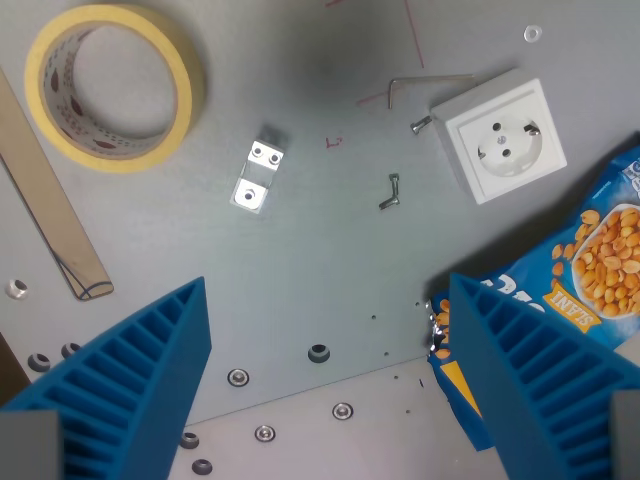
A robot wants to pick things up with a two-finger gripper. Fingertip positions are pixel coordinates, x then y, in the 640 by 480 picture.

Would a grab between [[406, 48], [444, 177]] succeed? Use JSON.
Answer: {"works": false, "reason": "finger_hits_object"}

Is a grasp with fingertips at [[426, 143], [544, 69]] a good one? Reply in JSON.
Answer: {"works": true}

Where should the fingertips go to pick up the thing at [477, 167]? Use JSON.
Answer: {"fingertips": [[435, 161], [555, 106]]}

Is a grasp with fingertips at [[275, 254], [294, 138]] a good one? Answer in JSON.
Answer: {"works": false, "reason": "slips"}

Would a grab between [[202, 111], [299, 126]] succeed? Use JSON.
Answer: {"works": false, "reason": "slips"}

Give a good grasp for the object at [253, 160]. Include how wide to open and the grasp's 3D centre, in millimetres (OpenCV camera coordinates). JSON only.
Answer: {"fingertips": [[228, 158], [288, 181]], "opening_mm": 44, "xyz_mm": [-45, -53, 423]}

